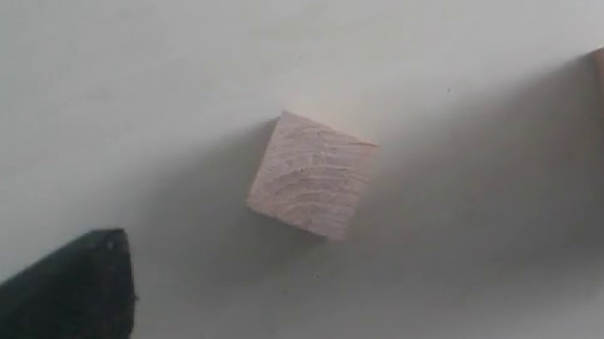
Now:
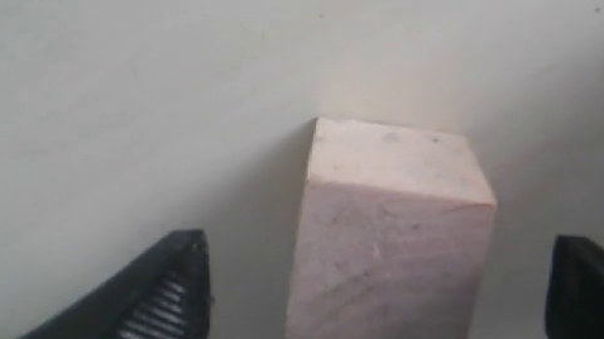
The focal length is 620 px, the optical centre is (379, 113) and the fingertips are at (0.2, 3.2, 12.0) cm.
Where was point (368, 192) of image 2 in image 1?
[313, 124]
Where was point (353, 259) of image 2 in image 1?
[296, 160]
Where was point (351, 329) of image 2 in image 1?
[287, 204]
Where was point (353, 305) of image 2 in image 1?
[291, 189]
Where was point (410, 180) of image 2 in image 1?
[335, 125]
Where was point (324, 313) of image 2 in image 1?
[273, 190]
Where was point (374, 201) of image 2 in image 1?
[315, 130]
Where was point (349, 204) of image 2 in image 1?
[301, 128]
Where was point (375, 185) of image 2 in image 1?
[317, 121]
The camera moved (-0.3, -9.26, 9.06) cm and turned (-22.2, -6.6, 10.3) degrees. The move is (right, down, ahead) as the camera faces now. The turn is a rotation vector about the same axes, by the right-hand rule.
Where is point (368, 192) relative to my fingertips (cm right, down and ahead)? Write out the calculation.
Match in image 1: (313, 124)
Lens distortion: small
Without the rotation = (313, 124) rotated by (22.2, 6.6, -10.3) degrees = (364, -119)
Parallax in y = -119 - 192 = -311 px
Pixels from centre = -119 - 113 = -232 px
Depth = (focal length * move down - pixels from centre * move ahead) / parallax = (620 * (-9.26) - (-232) * 9.06) / (-311) = (-5741.2 - (-2101.92)) / (-311) = -3639.28 / (-311) = 11.7 cm
Right of the camera = (x - centre x) * depth / focal length = (368 - 379) * 11.7 / 620 = -0.2 cm
Down from the camera = (y - centre y) * depth / focal length = (192 - 113) * 11.7 / 620 = 1.5 cm
From the fingertips = (right, down, depth) - fingertips = (-0.2, 1.5, 11.7) - (0.2, 3.2, 12.0) = (-0.4, -1.7, -0.3) cm
If I closed now, would that point be between the fingertips? maybe
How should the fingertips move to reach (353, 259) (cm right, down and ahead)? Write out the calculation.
Match in image 1: (296, 160)
Lens distortion: small
Without the rotation = (296, 160) rotated by (22.2, 6.6, -10.3) degrees = (354, -77)
Parallax in y = -77 - 259 = -336 px
Pixels from centre = -77 - 113 = -190 px
Depth = (focal length * move down - pixels from centre * move ahead) / parallax = (620 * (-9.26) - (-190) * 9.06) / (-336) = (-5741.2 - (-1721.4)) / (-336) = -4019.8 / (-336) = 12.0 cm
Right of the camera = (x - centre x) * depth / focal length = (353 - 379) * 12.0 / 620 = -0.5 cm
Down from the camera = (y - centre y) * depth / focal length = (259 - 113) * 12.0 / 620 = 2.8 cm
From the fingertips = (right, down, depth) - fingertips = (-0.5, 2.8, 12.0) - (0.2, 3.2, 12.0) = (-0.7, -0.4, 0.0) cm
If I closed now, would that point be between the fingertips? yes
